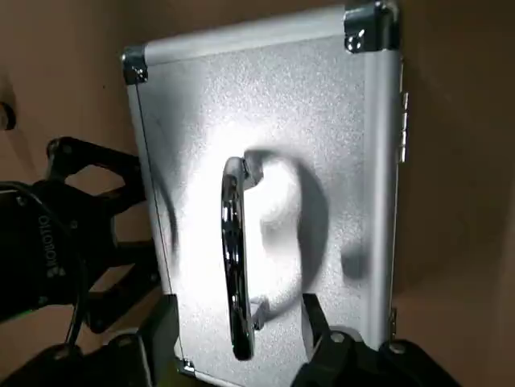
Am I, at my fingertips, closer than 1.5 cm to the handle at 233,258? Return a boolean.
False

